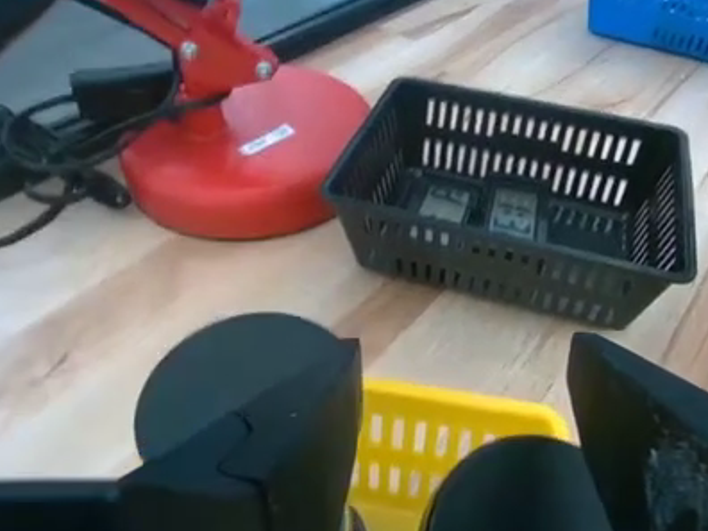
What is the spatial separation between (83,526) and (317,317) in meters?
0.233

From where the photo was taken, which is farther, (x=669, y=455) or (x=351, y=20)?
(x=351, y=20)

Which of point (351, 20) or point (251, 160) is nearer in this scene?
point (251, 160)

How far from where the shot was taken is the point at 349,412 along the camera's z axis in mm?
92

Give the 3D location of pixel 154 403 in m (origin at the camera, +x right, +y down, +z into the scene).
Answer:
(-0.040, 0.028, 0.123)

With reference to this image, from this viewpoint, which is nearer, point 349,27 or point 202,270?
point 202,270

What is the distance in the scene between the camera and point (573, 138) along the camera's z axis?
0.294m

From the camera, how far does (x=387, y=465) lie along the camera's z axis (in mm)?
183

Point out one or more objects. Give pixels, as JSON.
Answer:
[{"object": "black mesh tray", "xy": [514, 215]}]

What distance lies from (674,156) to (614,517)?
23.6 centimetres

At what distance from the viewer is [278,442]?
0.067 meters

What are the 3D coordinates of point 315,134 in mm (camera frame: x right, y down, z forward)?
(-21, -73, 327)

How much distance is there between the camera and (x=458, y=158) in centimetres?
32.5

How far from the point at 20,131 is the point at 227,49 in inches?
4.62

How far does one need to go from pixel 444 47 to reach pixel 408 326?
29.1 cm

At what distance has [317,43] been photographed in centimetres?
46.2

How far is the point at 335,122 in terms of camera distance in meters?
0.336

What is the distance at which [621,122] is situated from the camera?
0.279 meters
